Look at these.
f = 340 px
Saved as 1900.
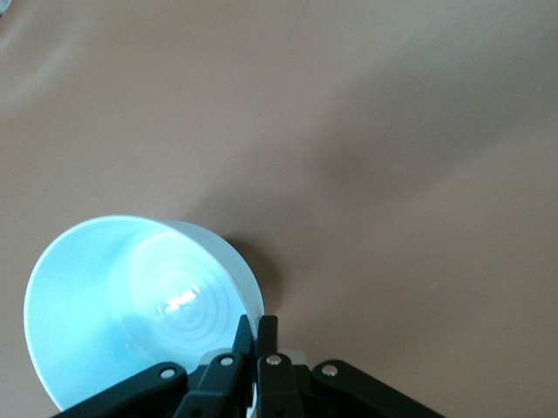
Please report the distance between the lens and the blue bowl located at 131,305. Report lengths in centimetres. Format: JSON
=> {"answer_cm": 19.2}
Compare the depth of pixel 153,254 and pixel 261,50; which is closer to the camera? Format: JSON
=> {"answer": "pixel 153,254"}
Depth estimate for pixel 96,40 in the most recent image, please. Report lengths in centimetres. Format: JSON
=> {"answer_cm": 34.3}
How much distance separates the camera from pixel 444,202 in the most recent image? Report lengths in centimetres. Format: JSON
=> {"answer_cm": 33.2}
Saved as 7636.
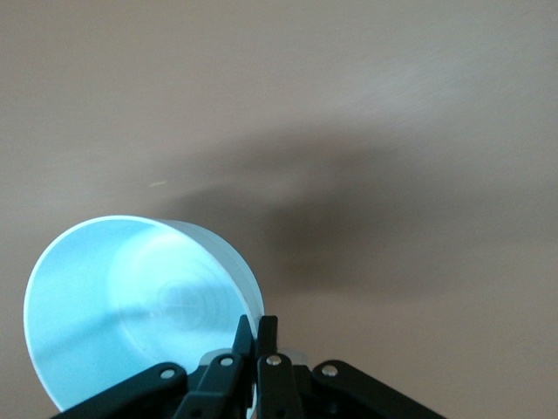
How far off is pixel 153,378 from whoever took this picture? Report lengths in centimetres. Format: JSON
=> {"answer_cm": 10.7}
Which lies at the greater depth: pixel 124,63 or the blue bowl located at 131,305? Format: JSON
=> {"answer": "pixel 124,63"}
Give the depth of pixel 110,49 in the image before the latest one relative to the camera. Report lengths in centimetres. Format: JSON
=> {"answer_cm": 34.9}
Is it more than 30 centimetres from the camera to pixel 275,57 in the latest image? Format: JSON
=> {"answer": false}
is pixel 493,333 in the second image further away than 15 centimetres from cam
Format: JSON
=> {"answer": true}
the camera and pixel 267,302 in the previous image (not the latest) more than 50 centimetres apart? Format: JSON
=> {"answer": false}
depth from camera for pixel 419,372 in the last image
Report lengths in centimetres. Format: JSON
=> {"answer_cm": 27.6}
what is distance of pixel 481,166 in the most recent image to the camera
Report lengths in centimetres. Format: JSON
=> {"answer_cm": 23.0}
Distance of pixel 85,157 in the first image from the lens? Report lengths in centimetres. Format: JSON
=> {"answer_cm": 38.1}
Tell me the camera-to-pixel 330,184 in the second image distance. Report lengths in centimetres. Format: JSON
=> {"answer_cm": 25.6}
